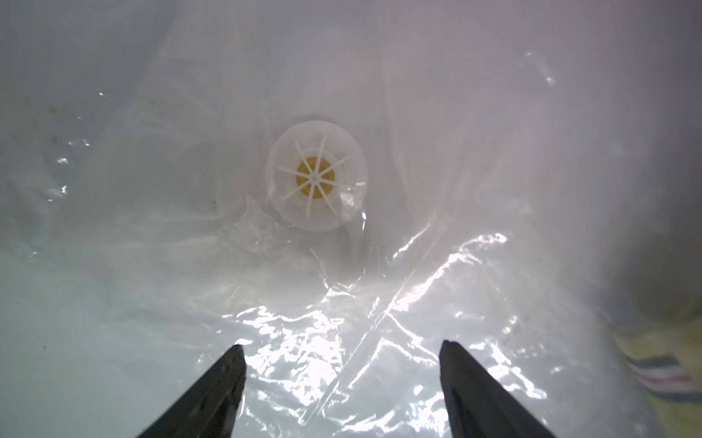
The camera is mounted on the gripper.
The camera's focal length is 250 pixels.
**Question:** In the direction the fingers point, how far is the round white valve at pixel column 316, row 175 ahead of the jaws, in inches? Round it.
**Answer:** around 3 in

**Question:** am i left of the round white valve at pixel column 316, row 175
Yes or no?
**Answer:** no

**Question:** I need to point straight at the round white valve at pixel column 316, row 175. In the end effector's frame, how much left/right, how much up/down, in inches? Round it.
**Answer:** left by 1 in and up by 2 in

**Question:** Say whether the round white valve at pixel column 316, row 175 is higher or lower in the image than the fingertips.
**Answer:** higher

